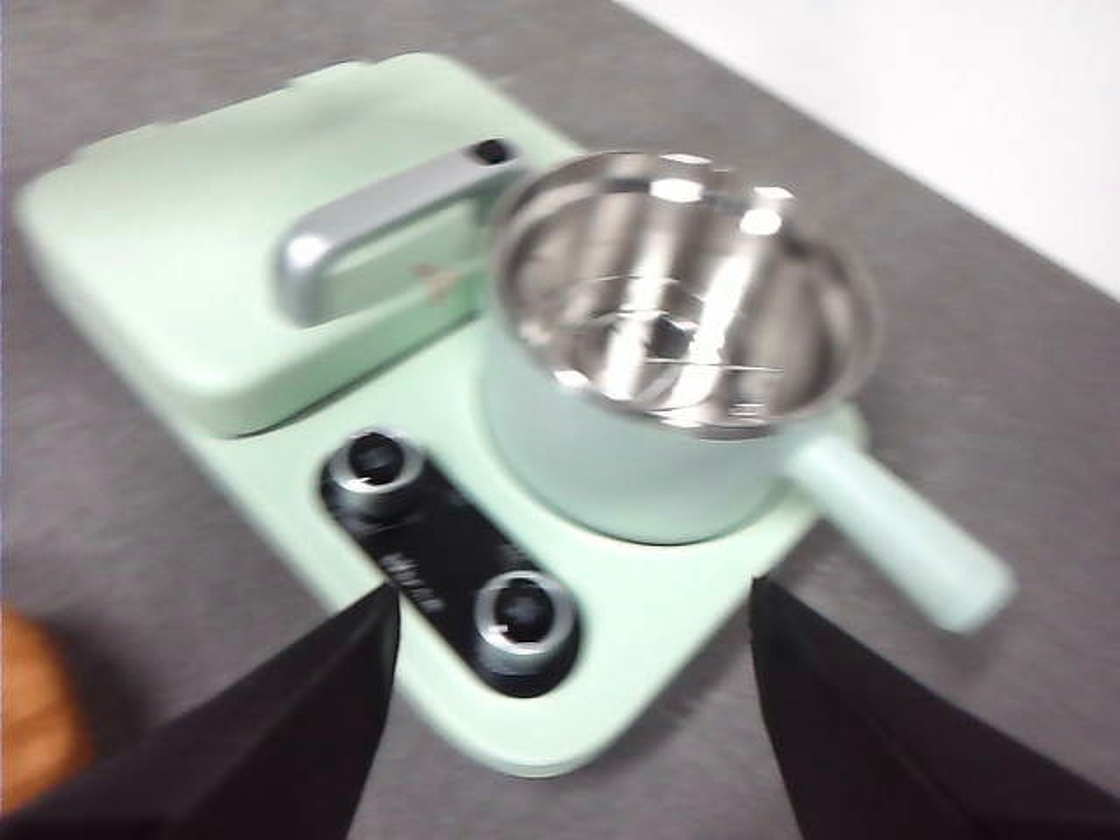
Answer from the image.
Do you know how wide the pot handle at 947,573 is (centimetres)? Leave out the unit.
2.8
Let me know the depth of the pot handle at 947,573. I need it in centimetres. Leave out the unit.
27.5
